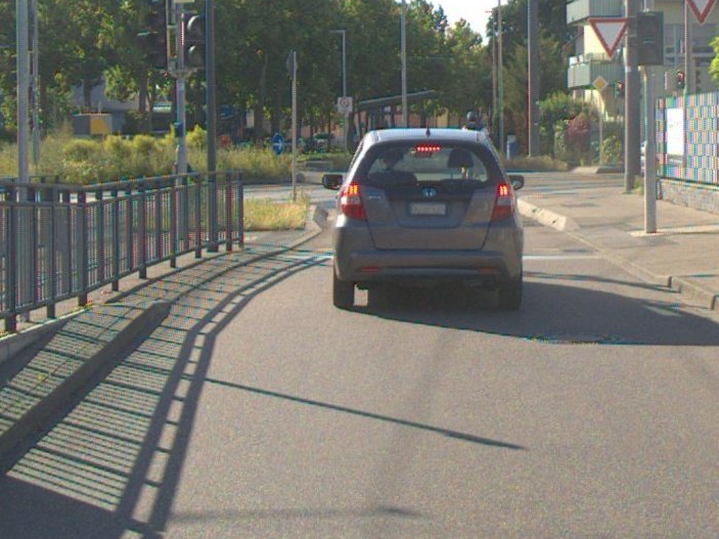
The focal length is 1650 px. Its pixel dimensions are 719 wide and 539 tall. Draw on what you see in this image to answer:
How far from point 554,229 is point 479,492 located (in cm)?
1899

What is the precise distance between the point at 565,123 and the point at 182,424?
207 feet

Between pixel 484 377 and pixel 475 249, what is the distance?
3220 mm

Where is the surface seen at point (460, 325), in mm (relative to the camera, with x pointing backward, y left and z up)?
(-13228, -812, -429)

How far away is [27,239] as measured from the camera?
452 inches

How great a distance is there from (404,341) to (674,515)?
221 inches

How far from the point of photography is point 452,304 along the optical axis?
1482 cm

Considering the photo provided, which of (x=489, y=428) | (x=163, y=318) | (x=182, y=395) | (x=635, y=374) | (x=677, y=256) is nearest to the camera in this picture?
(x=489, y=428)

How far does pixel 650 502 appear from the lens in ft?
23.0

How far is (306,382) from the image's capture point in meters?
10.4

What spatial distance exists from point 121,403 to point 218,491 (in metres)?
2.44

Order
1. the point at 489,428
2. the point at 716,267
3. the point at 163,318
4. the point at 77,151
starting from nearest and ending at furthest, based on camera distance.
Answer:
the point at 489,428 < the point at 163,318 < the point at 716,267 < the point at 77,151

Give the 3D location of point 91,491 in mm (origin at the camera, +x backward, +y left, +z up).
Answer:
(-7271, 1155, -910)

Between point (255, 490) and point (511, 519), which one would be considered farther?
point (255, 490)

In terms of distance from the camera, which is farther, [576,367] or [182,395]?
[576,367]

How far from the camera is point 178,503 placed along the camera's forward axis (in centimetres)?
700

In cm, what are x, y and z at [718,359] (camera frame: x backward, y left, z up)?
(-1138, -247, -59)

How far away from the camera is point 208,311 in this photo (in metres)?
14.1

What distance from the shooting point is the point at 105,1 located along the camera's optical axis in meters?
72.8

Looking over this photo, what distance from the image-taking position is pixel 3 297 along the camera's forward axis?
10.7 meters

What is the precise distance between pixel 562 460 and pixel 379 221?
19.6 feet

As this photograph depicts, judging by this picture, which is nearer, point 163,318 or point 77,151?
point 163,318

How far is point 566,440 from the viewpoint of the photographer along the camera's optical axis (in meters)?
8.45
